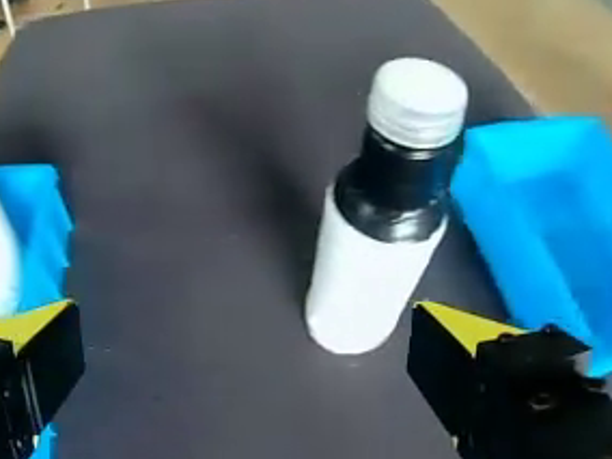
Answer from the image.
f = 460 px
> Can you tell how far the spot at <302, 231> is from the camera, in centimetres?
approximately 37.3 centimetres
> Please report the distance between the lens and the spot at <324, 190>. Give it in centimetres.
approximately 40.2 centimetres
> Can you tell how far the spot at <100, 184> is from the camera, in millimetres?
approximately 383 millimetres
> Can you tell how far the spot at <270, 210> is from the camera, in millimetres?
approximately 384 millimetres
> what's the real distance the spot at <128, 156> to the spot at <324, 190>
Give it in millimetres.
approximately 188 millimetres
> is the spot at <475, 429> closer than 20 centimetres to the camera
yes
